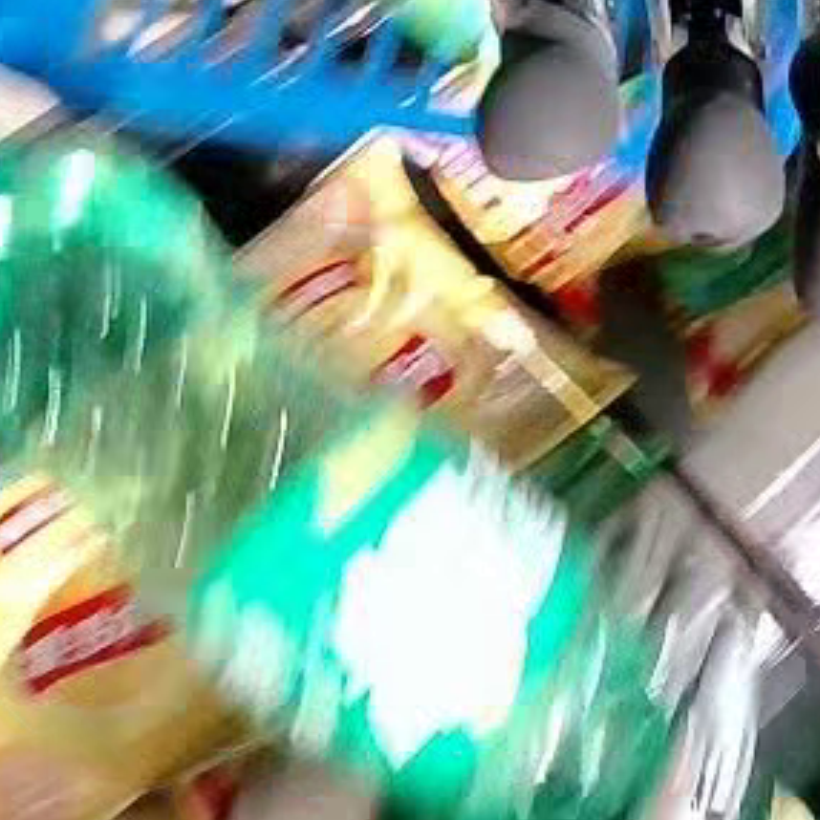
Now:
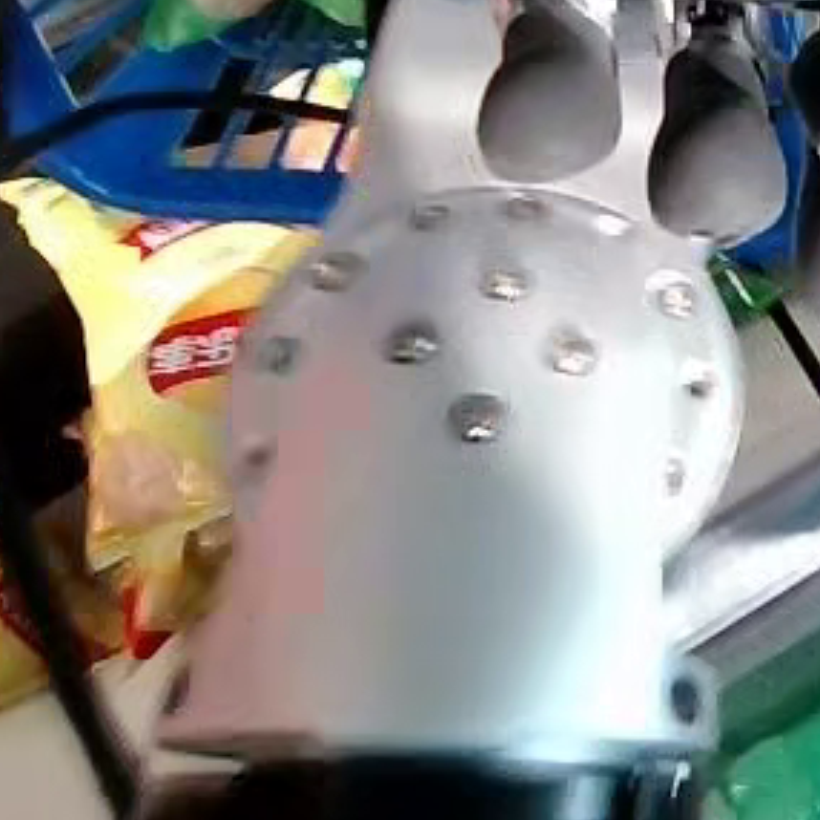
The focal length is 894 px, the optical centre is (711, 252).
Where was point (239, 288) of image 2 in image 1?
[110, 565]
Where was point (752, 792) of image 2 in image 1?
out of view
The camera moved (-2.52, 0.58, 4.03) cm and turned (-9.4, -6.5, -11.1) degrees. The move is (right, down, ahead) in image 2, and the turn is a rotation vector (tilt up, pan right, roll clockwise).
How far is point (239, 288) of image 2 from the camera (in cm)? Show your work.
Same point in image 1: (110, 565)
Lens distortion: small
With the camera's turn undone = (110, 565) rotated by (9.4, 6.5, 11.1) degrees = (233, 295)
Disparity in y = 295 − 288 = 7 px, too small to triangulate
Depth ≈ 54.7 cm
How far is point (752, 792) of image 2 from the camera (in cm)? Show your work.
Same point in image 1: out of view, so can't triangulate
Depth ≈ 50.6 cm
